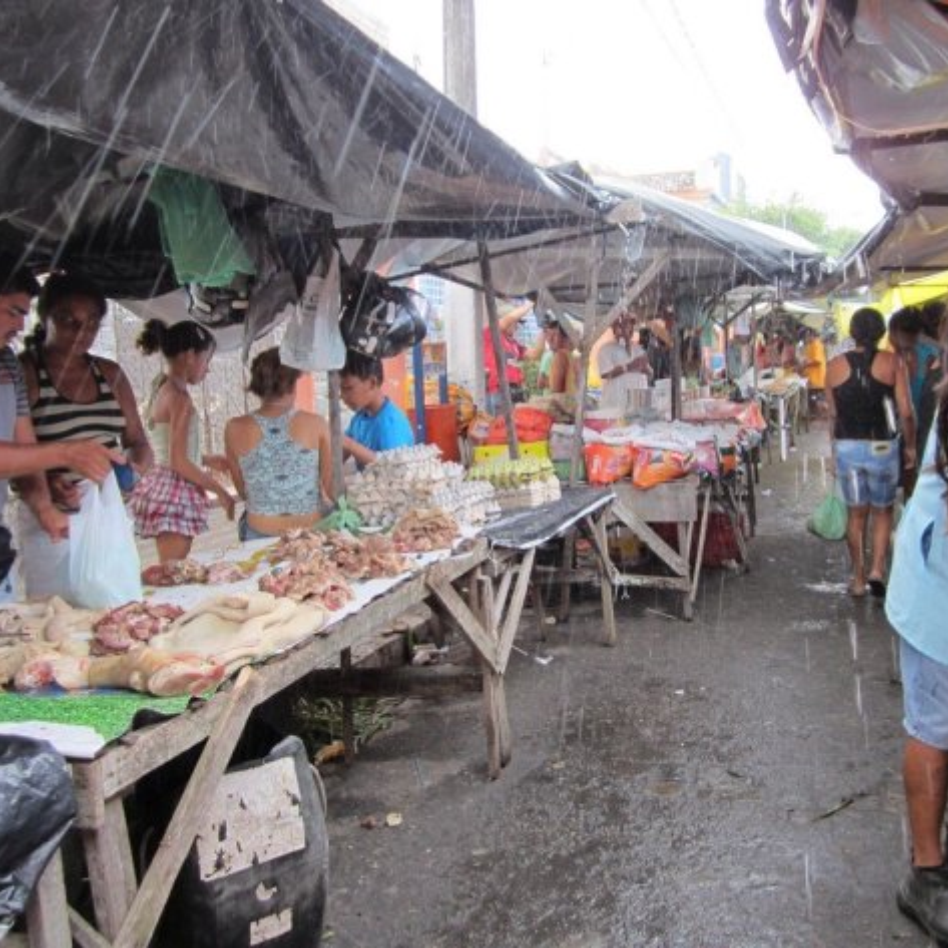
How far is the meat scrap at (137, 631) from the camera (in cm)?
268.8
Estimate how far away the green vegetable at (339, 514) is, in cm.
454.3
